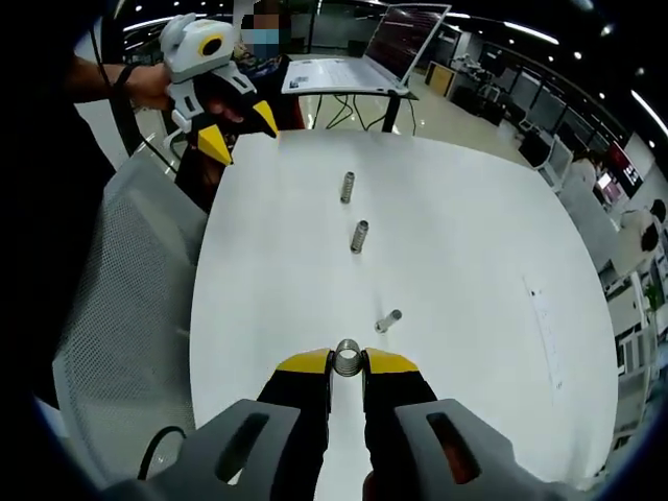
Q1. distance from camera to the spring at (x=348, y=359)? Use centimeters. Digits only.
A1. 11.4

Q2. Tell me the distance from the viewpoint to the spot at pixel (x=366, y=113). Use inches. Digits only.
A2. 90.4

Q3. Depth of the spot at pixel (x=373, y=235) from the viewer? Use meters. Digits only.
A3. 0.334

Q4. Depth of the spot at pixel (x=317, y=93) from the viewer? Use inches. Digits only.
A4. 13.8

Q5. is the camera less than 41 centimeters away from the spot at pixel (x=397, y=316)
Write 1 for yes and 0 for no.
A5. 1

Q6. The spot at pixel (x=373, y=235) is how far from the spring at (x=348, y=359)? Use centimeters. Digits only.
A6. 24.1

